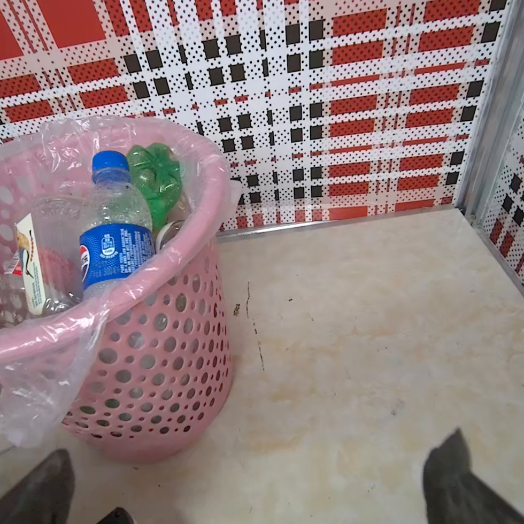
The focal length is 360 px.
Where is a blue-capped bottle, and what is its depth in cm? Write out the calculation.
Pixel: (116, 241)
Endpoints: (83, 224), (152, 224)
Apparent size = 152 − 83 = 69 px
Actual size ≈ 5.2 cm
Depth = focal length × actual size / apparent size = 360 × 5.2 / 69 = 27.1 cm
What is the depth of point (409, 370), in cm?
43.4
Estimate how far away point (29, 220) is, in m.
0.281
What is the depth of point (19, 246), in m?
0.287
